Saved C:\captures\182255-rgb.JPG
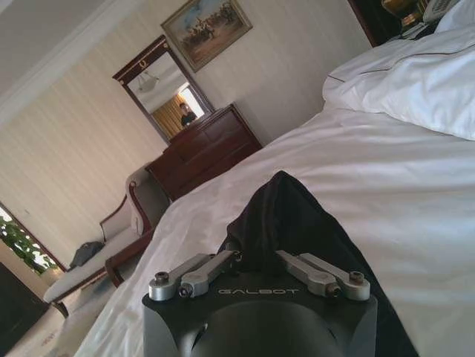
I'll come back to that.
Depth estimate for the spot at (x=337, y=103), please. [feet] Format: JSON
{"result_ft": 4}
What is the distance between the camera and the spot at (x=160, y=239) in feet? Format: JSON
{"result_ft": 4}
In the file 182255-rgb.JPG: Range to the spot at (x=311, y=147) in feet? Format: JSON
{"result_ft": 3}
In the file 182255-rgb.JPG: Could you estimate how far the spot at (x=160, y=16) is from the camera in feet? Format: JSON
{"result_ft": 10}
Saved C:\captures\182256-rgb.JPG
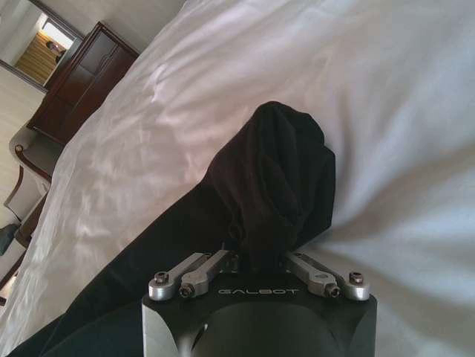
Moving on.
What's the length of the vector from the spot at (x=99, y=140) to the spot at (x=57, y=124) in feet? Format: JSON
{"result_ft": 7}
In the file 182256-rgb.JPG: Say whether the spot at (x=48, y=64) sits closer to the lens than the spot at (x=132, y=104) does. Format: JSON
{"result": false}
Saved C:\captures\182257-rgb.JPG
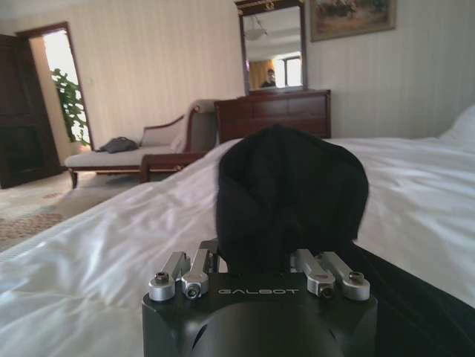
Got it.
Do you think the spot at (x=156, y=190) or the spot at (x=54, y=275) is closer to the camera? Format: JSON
{"result": "spot at (x=54, y=275)"}
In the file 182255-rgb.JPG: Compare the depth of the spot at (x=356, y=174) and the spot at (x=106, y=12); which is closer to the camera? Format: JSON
{"result": "spot at (x=356, y=174)"}
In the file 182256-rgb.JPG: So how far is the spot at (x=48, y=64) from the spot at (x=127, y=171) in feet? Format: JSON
{"result_ft": 10}
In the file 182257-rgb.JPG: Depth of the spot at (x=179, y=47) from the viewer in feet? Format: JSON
{"result_ft": 11}
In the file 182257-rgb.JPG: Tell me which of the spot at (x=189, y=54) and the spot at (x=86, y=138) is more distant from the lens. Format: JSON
{"result": "spot at (x=86, y=138)"}
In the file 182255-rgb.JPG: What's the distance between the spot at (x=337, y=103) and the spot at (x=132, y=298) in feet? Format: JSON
{"result_ft": 3}
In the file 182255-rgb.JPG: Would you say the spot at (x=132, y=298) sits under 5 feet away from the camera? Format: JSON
{"result": true}
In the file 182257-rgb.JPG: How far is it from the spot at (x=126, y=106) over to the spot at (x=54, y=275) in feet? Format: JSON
{"result_ft": 13}
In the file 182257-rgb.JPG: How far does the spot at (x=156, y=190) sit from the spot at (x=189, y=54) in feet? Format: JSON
{"result_ft": 10}
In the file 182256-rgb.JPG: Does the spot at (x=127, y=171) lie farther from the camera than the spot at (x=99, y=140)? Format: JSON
{"result": false}
